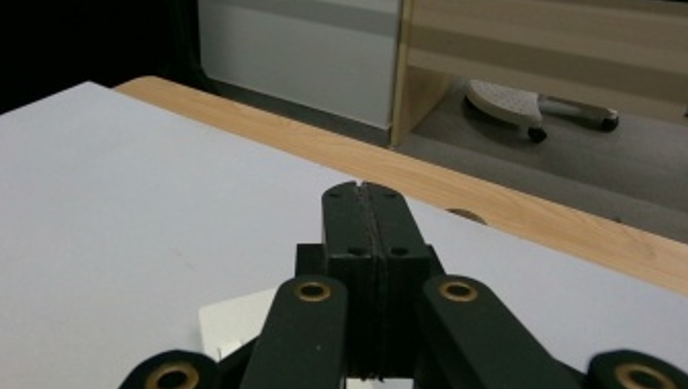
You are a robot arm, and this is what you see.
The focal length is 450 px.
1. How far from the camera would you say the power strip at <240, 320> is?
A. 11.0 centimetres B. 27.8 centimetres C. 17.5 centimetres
B
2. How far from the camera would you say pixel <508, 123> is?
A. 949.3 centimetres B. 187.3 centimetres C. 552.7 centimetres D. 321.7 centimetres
B
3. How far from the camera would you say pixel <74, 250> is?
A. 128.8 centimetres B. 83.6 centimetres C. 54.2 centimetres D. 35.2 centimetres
D
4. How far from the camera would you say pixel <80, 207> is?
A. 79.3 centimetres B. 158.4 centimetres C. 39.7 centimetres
C
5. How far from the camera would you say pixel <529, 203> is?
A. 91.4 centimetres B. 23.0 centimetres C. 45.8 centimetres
C
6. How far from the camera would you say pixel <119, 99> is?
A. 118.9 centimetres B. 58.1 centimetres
B
